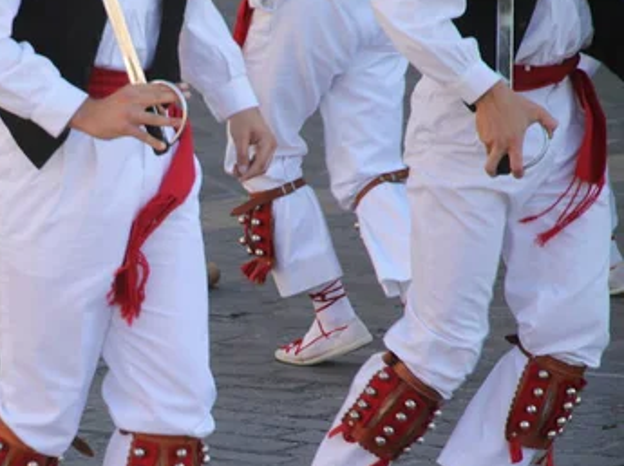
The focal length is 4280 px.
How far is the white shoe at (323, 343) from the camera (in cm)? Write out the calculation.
Opposite edges: (276, 360), (363, 322)
True size across the view ≈ 32.7 cm
Apparent size = √((363 − 276)² + (360 − 322)²) = 95 px
Depth = focal length × true size / apparent size = 4280 × 32.7 / 95 = 1473.2 cm
